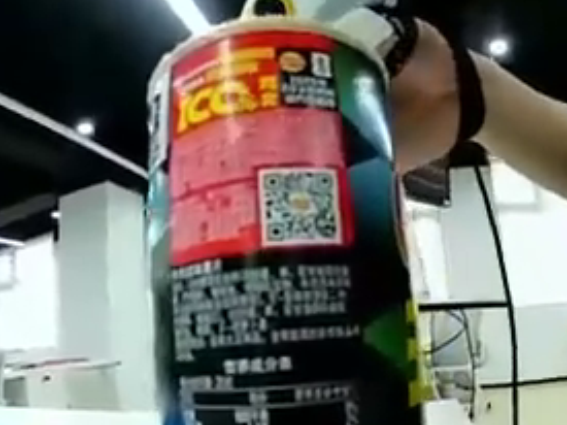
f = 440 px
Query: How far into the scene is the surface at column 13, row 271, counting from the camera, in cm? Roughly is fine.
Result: 525
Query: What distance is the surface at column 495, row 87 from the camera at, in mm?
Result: 285
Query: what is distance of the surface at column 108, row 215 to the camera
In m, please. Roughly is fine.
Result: 4.17
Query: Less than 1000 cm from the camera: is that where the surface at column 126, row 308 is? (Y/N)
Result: Y.
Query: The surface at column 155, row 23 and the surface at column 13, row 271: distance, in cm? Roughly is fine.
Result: 438
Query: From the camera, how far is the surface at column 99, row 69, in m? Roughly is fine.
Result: 2.94
